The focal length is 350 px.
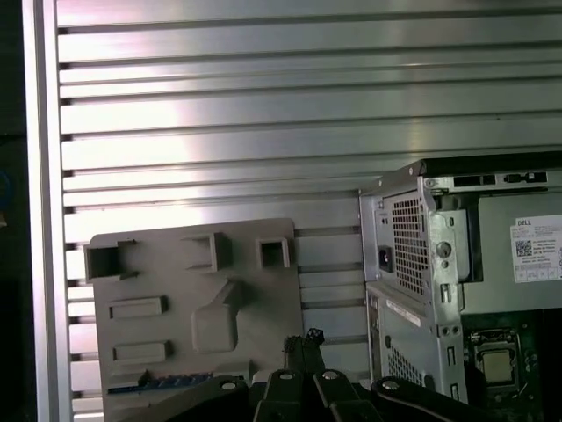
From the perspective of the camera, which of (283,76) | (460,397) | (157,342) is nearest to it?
(460,397)

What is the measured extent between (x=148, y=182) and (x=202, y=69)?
139mm

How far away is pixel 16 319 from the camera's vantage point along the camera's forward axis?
46.40 inches

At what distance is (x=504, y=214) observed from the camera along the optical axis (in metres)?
0.23

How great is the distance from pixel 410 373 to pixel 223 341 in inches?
5.56

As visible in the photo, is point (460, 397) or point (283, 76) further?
point (283, 76)

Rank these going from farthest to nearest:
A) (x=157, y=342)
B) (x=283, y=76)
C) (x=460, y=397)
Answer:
(x=283, y=76) > (x=157, y=342) > (x=460, y=397)

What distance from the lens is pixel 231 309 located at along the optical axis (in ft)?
0.78

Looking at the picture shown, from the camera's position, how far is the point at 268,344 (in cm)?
37.0

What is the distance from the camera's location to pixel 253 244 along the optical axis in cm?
37.3

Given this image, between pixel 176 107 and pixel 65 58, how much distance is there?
13.5 cm

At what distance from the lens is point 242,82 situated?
38.5 centimetres

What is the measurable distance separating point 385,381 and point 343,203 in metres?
0.28

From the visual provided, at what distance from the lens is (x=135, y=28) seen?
38.4 centimetres

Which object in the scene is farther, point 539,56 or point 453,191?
point 539,56

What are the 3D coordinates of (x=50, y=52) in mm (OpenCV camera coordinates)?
(-254, -181, 381)

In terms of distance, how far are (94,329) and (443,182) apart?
0.37m

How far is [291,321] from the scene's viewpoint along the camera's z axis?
0.37 metres

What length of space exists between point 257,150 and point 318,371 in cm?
29.0

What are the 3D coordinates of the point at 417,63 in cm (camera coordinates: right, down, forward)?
(15.5, -17.1, 39.0)

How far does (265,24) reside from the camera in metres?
0.39

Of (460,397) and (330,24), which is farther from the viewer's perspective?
(330,24)

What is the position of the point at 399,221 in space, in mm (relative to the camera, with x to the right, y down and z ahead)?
(103, 5, 298)
